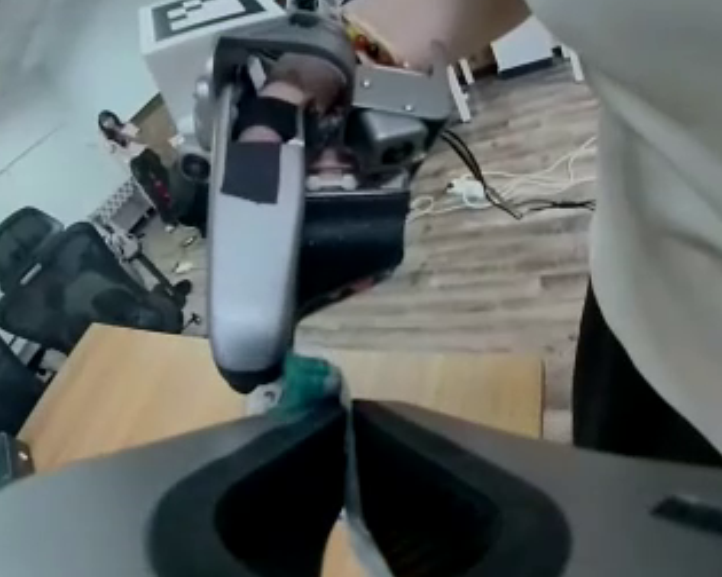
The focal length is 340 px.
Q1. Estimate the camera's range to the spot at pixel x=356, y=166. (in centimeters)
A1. 16 cm.

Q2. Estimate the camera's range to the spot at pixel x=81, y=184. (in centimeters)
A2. 377 cm.

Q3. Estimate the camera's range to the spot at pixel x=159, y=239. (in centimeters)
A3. 378 cm.

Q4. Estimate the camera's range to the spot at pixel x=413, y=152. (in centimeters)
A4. 16 cm.

